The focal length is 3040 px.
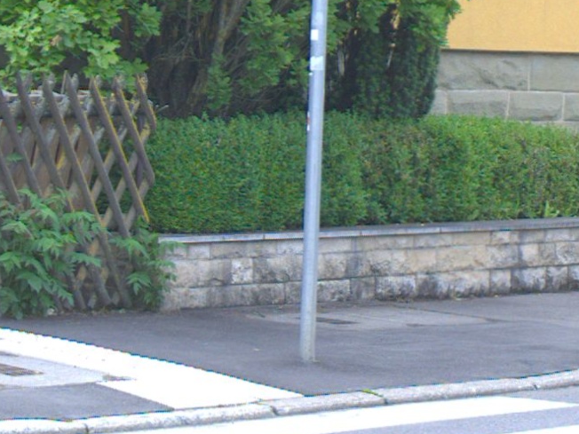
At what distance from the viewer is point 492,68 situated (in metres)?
21.2

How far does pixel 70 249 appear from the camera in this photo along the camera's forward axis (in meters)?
15.8

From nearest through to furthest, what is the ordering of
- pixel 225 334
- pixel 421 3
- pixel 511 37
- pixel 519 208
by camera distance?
pixel 225 334 < pixel 421 3 < pixel 519 208 < pixel 511 37

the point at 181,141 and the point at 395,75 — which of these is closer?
the point at 181,141

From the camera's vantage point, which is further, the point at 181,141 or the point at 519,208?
the point at 519,208

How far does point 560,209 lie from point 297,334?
4.35 m

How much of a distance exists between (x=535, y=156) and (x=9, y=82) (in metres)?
3.67

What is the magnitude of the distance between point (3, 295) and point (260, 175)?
219 cm

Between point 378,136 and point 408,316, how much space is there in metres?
1.21

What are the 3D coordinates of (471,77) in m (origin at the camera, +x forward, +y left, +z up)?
(21.06, -1.24, 0.95)

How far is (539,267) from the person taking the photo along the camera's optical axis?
19.4 meters

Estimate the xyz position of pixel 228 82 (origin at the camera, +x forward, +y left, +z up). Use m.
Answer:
(17.89, 0.35, 0.78)

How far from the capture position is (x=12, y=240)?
15788mm

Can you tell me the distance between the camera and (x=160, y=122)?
54.8 feet

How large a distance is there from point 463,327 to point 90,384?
410 centimetres

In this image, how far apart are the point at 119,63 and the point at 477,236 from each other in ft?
10.1

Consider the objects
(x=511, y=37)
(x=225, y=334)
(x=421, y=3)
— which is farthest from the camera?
(x=511, y=37)

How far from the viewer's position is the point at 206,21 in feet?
58.4

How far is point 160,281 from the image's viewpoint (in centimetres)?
1663

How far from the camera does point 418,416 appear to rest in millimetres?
14243

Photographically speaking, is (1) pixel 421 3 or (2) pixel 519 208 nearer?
(1) pixel 421 3

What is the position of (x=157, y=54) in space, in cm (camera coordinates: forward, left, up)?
(1781, 77, 94)

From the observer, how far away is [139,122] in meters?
16.7
